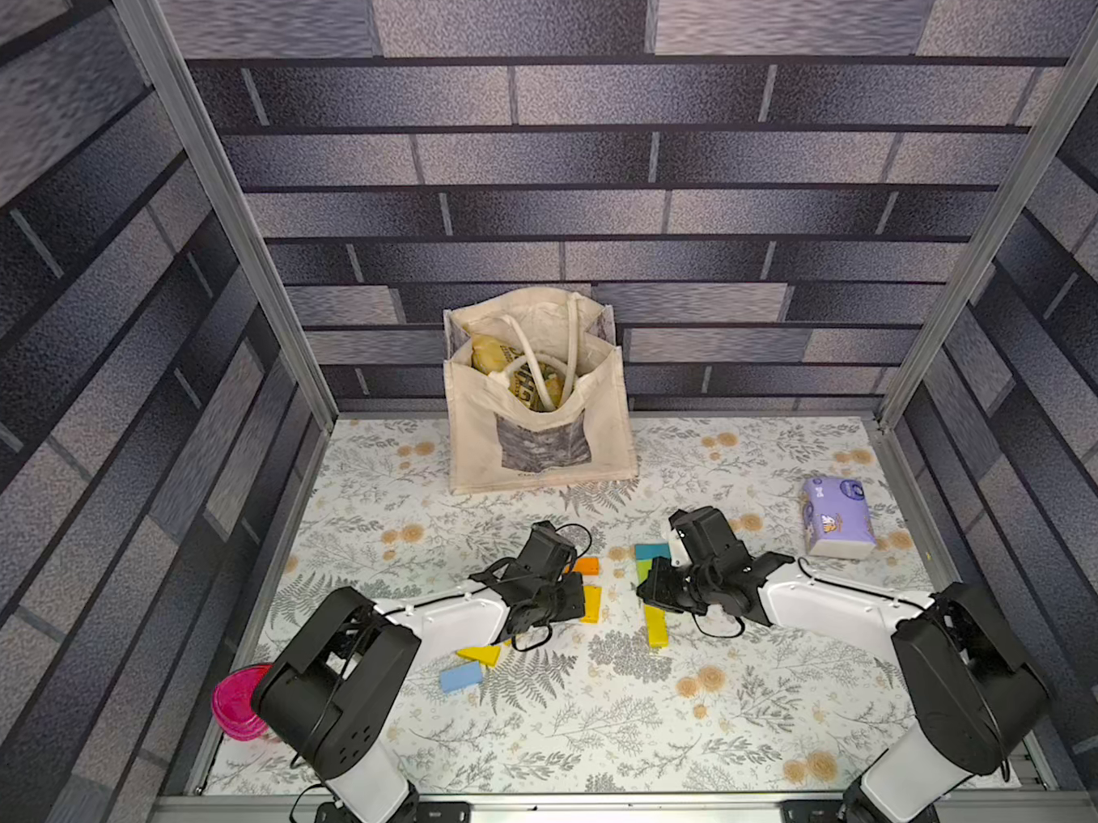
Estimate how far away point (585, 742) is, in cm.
83.0
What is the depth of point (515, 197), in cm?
92.4
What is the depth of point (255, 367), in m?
1.013
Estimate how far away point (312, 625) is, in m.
0.495
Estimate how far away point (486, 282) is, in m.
1.040
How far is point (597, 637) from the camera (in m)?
0.926
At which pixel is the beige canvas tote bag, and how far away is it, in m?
(536, 379), 0.975 m
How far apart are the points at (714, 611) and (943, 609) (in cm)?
47.3
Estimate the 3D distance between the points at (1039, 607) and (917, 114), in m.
0.738
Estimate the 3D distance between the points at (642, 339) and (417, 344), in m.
0.436
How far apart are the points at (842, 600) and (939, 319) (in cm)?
74.8
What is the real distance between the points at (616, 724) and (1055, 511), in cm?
69.4
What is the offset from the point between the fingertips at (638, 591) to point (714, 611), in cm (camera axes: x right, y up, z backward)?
12.7, -4.0, -4.1
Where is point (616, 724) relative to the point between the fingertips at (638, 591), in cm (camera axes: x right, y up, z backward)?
-3.9, -17.5, 7.3
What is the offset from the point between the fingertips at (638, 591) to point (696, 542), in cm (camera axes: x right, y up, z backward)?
5.6, 9.9, 17.0
